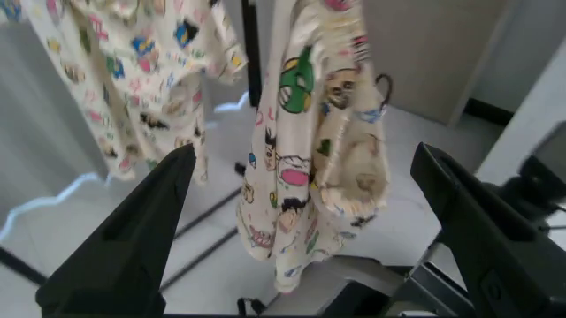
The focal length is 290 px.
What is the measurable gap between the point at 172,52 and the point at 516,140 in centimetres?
96.4

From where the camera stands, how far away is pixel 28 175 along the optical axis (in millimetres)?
1071

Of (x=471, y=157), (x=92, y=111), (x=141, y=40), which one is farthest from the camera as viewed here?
(x=471, y=157)

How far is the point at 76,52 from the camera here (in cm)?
53.1

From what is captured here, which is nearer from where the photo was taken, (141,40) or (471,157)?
(141,40)

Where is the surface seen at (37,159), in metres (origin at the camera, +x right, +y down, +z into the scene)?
(-0.919, -0.006, 1.064)

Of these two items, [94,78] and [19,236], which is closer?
[94,78]

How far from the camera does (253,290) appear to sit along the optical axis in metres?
0.932

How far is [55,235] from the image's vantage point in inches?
41.23

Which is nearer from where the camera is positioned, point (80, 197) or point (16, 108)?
point (16, 108)

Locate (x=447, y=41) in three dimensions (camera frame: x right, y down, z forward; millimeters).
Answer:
(804, -579, 1378)

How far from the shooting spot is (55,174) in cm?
113.2

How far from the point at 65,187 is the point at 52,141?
21.6 centimetres

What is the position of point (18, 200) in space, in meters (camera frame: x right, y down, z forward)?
(-1.013, 0.151, 1.087)

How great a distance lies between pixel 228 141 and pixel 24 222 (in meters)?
0.865

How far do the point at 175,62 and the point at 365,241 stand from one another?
0.883 meters

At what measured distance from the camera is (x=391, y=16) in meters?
1.485

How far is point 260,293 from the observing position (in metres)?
0.923

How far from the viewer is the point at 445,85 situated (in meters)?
1.475

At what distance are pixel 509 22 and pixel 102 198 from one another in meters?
1.908

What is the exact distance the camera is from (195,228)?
42.61 inches

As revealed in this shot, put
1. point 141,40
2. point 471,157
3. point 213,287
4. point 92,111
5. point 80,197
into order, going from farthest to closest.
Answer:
point 471,157 > point 80,197 > point 213,287 > point 92,111 > point 141,40

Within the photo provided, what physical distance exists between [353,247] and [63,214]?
1.127 meters
